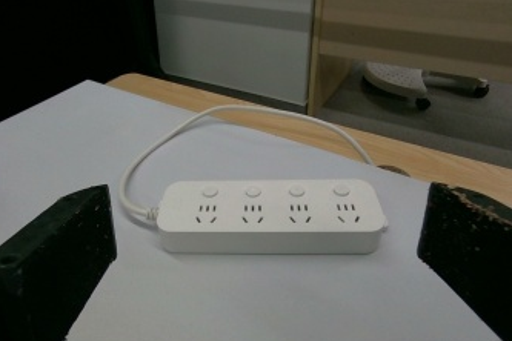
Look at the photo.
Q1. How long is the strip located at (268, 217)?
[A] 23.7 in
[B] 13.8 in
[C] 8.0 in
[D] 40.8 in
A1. C

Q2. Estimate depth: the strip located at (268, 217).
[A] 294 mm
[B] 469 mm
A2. A

